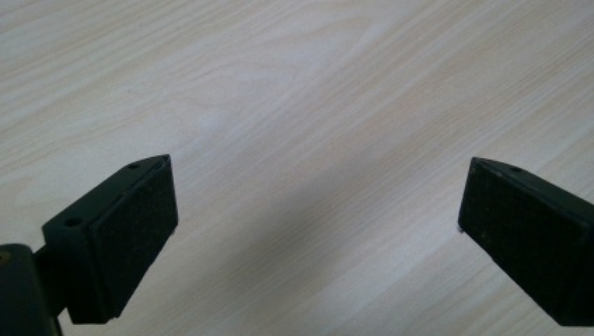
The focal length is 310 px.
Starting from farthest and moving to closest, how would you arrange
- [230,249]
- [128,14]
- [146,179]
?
[128,14] > [230,249] > [146,179]

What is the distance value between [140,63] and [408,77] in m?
0.157

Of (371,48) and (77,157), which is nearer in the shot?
(77,157)

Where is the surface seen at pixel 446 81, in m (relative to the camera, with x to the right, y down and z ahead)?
(0.090, -0.052, 0.183)

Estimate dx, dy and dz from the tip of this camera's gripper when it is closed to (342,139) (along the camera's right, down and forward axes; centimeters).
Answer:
(1.6, -1.8, 6.1)

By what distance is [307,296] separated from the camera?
155 mm

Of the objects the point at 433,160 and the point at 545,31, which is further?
the point at 545,31

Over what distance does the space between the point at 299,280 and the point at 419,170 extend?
0.090 meters

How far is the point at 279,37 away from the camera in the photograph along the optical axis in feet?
0.599

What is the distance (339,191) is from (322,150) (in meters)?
0.024

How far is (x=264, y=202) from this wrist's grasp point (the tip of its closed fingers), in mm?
61

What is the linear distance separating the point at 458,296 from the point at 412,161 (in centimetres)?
7.5

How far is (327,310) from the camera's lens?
0.506 ft

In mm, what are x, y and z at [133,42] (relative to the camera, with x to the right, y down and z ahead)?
(-96, -74, 177)

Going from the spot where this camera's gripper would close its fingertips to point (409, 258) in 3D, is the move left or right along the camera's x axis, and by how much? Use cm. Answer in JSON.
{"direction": "right", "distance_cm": 5.0}

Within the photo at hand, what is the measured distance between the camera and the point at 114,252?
0.230 ft

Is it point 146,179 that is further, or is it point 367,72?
point 367,72

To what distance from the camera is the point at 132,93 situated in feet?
0.562

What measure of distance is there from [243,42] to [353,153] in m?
0.093

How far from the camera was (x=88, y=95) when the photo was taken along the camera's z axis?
0.169 metres

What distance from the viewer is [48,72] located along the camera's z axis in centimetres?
17.1

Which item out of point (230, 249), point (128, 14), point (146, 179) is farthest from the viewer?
point (128, 14)

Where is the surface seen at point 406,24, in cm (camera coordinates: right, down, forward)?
(6.9, -9.0, 18.9)

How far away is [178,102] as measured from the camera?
0.563 feet

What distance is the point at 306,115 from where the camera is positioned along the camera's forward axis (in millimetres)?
174

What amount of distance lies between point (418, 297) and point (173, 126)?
160 mm

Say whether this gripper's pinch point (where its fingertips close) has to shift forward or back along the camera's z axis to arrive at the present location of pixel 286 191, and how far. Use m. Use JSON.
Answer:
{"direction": "forward", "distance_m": 0.054}
